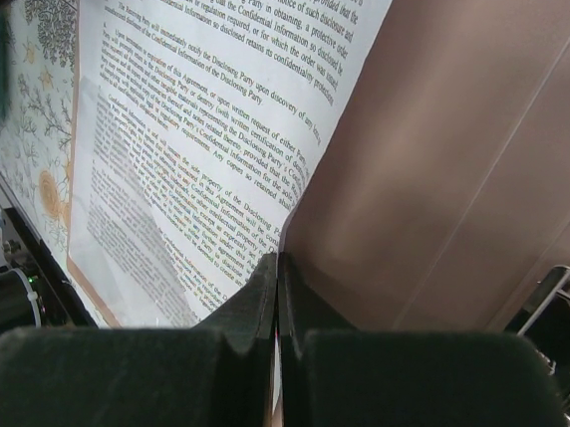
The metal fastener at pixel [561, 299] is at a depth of 94 millimeters.
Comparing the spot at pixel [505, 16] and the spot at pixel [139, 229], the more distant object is the spot at pixel [139, 229].
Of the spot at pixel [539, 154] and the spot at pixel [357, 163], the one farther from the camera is the spot at pixel [357, 163].
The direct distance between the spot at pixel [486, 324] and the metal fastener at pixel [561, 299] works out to 20 millimeters.
